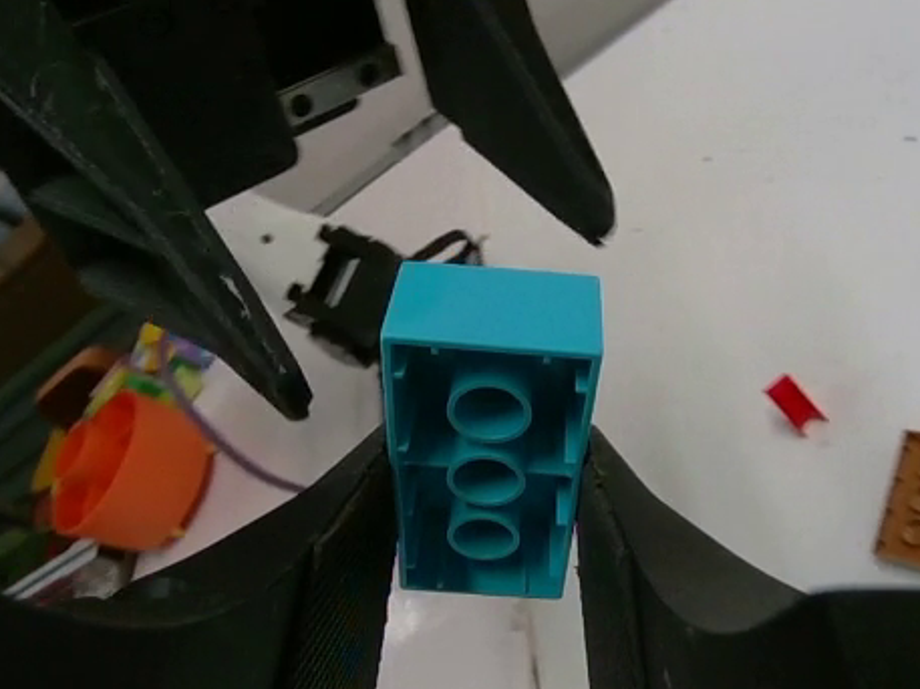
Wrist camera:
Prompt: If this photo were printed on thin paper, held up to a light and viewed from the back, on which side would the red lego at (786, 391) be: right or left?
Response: left

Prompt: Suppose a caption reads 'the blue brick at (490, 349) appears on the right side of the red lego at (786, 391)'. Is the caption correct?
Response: no

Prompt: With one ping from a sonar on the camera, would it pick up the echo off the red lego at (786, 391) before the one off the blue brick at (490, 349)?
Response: no

